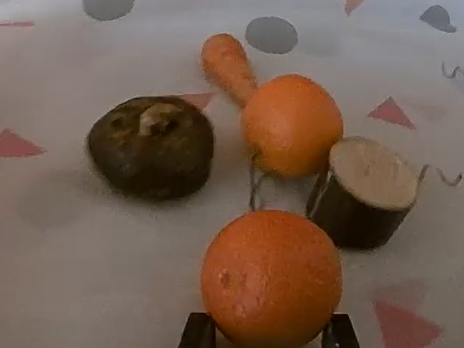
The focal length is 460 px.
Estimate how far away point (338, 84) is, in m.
0.236
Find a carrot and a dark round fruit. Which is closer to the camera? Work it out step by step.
Carrot: pixel (223, 55), depth ≈ 21.5 cm
Dark round fruit: pixel (152, 145), depth ≈ 15.4 cm
Compare the depths: 15.4 < 21.5
Answer: dark round fruit
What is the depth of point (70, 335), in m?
0.124
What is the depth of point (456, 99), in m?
0.247
